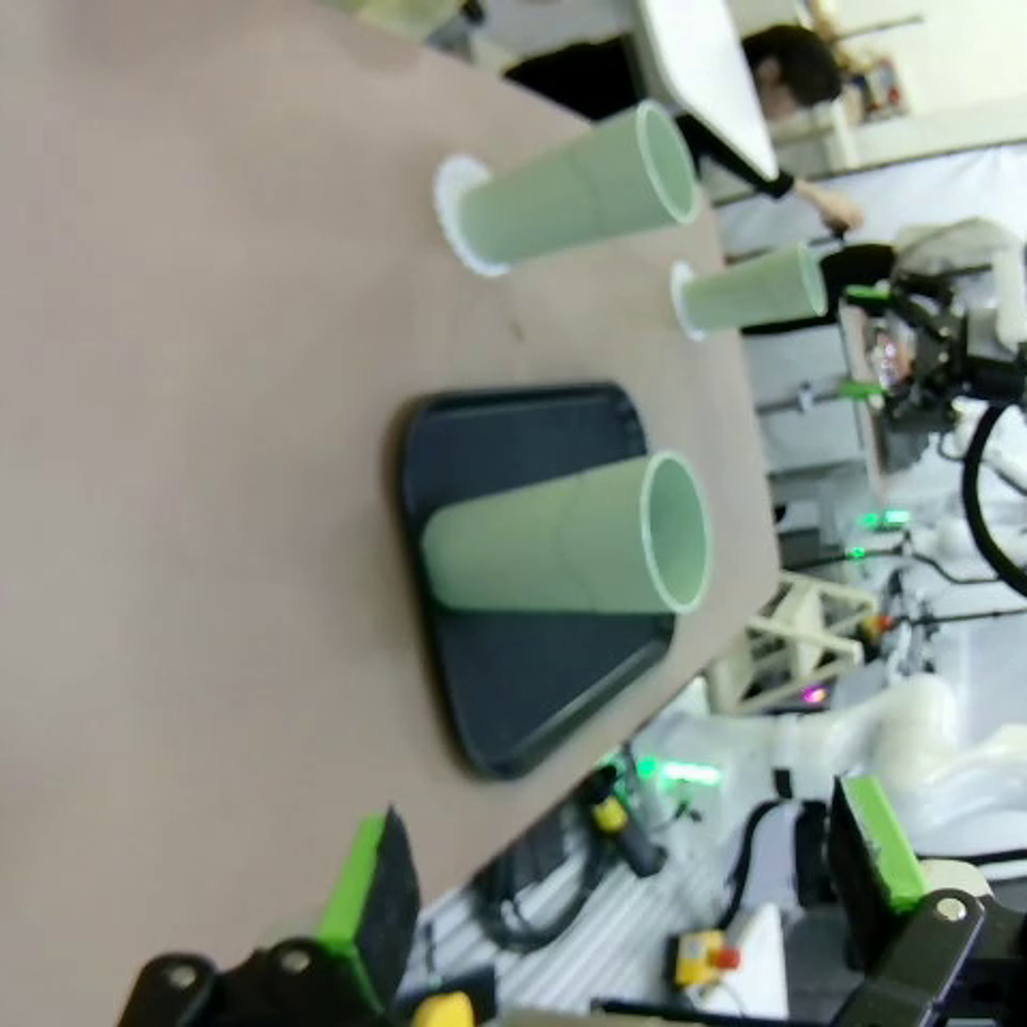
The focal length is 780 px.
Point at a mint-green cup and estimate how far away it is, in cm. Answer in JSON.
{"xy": [606, 540], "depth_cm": 39.3}
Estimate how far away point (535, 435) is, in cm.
59.7
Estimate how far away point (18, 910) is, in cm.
23.7
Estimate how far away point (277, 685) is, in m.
0.37
